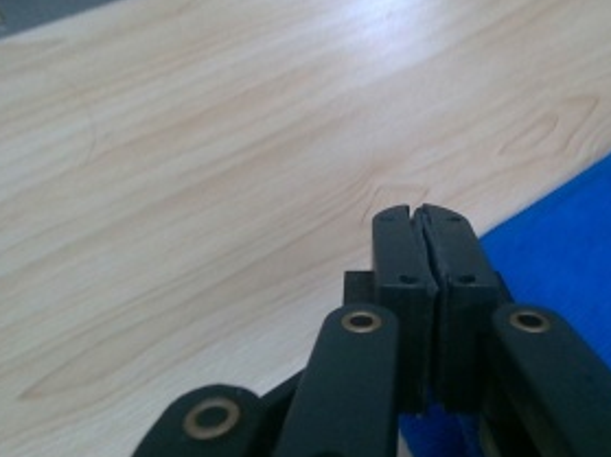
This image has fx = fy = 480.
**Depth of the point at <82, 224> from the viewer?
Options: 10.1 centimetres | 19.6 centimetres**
19.6 centimetres

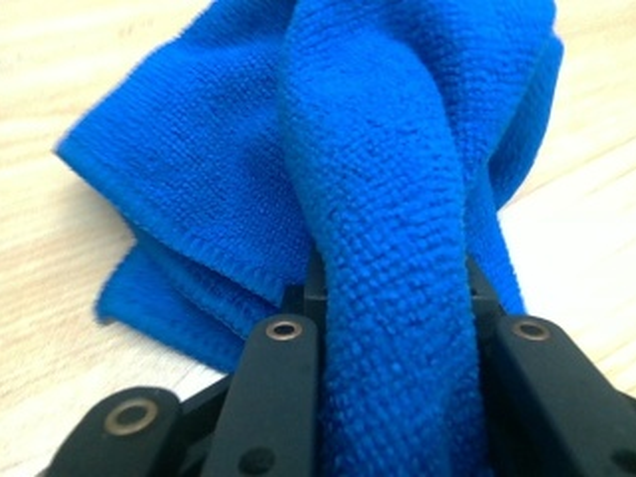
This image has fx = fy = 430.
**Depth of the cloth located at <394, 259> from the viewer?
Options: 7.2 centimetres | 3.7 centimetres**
7.2 centimetres

